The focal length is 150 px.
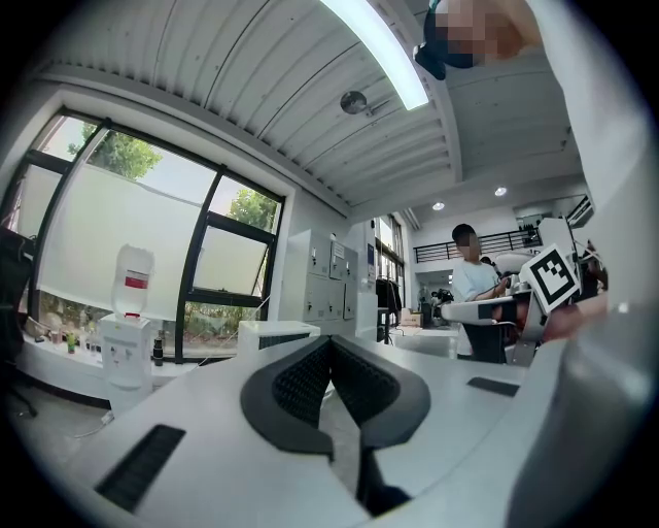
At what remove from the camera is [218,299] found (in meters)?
1.394

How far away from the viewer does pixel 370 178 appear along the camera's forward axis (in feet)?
7.055

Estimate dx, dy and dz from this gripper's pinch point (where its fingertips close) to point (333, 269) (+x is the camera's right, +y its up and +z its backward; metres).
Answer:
(0.054, -0.042, -1.601)

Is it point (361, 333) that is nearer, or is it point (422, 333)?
point (361, 333)

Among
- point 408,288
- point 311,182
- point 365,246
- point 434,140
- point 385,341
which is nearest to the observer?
point 434,140

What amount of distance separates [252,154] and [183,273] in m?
1.497

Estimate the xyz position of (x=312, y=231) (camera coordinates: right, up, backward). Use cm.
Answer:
(-15.2, 30.1, -155.9)

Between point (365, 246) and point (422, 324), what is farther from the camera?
point (422, 324)

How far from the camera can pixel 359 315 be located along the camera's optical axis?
1976mm

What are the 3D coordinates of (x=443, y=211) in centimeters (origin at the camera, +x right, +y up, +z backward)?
(565.7, 240.1, -638.9)

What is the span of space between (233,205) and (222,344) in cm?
163.5

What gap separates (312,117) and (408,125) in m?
1.029

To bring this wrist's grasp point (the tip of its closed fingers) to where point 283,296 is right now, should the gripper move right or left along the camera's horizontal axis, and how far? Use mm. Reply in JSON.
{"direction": "left", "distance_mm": 474}

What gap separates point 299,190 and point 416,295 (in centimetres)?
699.7

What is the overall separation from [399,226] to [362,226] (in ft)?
15.159

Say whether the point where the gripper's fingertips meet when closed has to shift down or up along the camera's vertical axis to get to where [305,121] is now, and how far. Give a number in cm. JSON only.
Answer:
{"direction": "up", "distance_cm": 155.9}

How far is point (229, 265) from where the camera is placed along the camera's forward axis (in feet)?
5.489

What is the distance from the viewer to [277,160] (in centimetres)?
169.0

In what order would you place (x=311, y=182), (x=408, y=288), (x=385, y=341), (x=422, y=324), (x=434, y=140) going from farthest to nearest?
(x=408, y=288) > (x=422, y=324) > (x=385, y=341) > (x=311, y=182) > (x=434, y=140)

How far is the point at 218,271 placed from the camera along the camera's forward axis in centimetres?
158.1

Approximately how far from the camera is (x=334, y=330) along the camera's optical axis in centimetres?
159.9

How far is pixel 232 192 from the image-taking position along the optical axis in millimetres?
1666

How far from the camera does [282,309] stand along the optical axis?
1557mm

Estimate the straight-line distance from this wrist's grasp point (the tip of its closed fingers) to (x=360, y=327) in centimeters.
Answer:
206.0

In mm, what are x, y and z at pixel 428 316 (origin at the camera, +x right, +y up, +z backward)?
(4000, -2175, -5317)

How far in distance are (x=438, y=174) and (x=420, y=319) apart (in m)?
4.674
